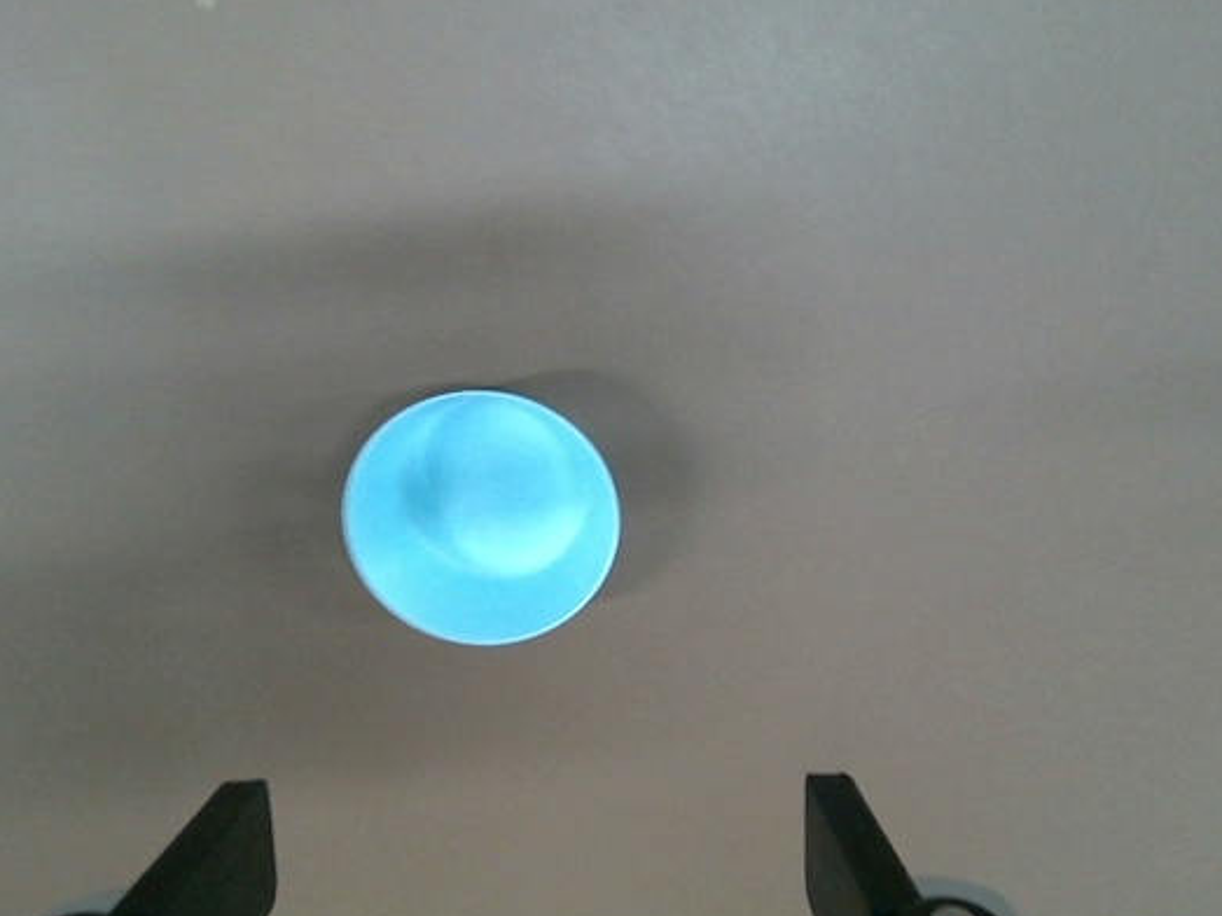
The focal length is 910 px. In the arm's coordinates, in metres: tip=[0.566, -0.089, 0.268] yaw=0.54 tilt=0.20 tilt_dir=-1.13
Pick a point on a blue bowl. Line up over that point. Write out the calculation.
Blue bowl: pixel (482, 505)
Going straight down, the gripper lands at: (582, 407)
Offset right in the picture: about -0.050 m
Offset up in the picture: about -0.050 m
Picture right, in the arm's axes = (cos(yaw), sin(yaw)) = (cos(0.54), sin(0.54)) = (0.858, 0.514)
Picture up, in the arm's axes = (-sin(yaw), cos(yaw)) = (-0.514, 0.858)
Move = offset right * picture right + offset up * picture up = -0.050 * (0.858, 0.514) + (-0.050) * (-0.514, 0.858) = (-0.017, -0.069) m
New position = tip + move = (0.566, -0.089) + (-0.017, -0.069) = (0.549, -0.158) m
Distance to move = sqrt((-0.017)^2 + (-0.069)^2) = 0.071 m
Already lined up (within 0.02 m)? 0.071 >= 0.02, so no
